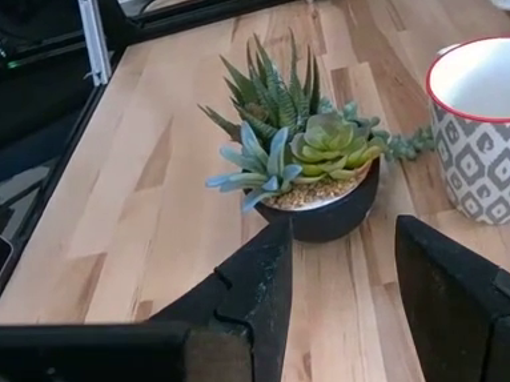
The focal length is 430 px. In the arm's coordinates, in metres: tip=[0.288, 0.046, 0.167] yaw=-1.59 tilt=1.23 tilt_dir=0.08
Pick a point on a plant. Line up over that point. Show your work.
Plant: pixel (334, 148)
Spot straight below the gripper: below the picture
Error right in the picture ≈ -0.017 m
Error up in the picture ≈ 0.151 m
Picture right, in the arm's axes = (cos(yaw), sin(yaw)) = (cos(-1.59), sin(-1.59)) = (-0.019, -1.000)
Picture up, in the arm's axes = (-sin(yaw), cos(yaw)) = (1.000, -0.019)
Move = error right · picture right + error up · picture up = -0.017 · (-0.019, -1.000) + 0.151 · (1.000, -0.019) = (0.151, 0.014) m
Goal = tip + move = (0.288, 0.046) + (0.151, 0.014) = (0.439, 0.060) m
Length of the move = √(0.151² + 0.014²) = 0.152 m
Lined up before moving (within 0.02 m)? 0.152 ≥ 0.02, so no
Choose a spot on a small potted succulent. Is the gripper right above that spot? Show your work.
Small potted succulent: pixel (305, 159)
Spot straight below the gripper: below the picture
Error right in the picture ≈ -0.037 m
Error up in the picture ≈ 0.145 m
Picture right, in the arm's axes = (cos(yaw), sin(yaw)) = (cos(-1.59), sin(-1.59)) = (-0.019, -1.000)
Picture up, in the arm's axes = (-sin(yaw), cos(yaw)) = (1.000, -0.019)
Move = error right · picture right + error up · picture up = -0.037 · (-0.019, -1.000) + 0.145 · (1.000, -0.019) = (0.146, 0.034) m
Goal = tip + move = (0.288, 0.046) + (0.146, 0.034) = (0.434, 0.080) m
Length of the move = √(0.146² + 0.034²) = 0.150 m
Lined up (within 0.02 m)? 0.150 ≥ 0.02, so no
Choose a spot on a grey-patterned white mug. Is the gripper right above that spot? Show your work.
Grey-patterned white mug: pixel (504, 81)
Spot straight below the gripper: below the picture
Error right in the picture ≈ 0.101 m
Error up in the picture ≈ 0.182 m
Picture right, in the arm's axes = (cos(yaw), sin(yaw)) = (cos(-1.59), sin(-1.59)) = (-0.019, -1.000)
Picture up, in the arm's axes = (-sin(yaw), cos(yaw)) = (1.000, -0.019)
Move = error right · picture right + error up · picture up = 0.101 · (-0.019, -1.000) + 0.182 · (1.000, -0.019) = (0.180, -0.104) m
Goal = tip + move = (0.288, 0.046) + (0.180, -0.104) = (0.468, -0.058) m
Length of the move = √(0.180² + (-0.104)²) = 0.208 m
Lined up (within 0.02 m)? 0.208 ≥ 0.02, so no
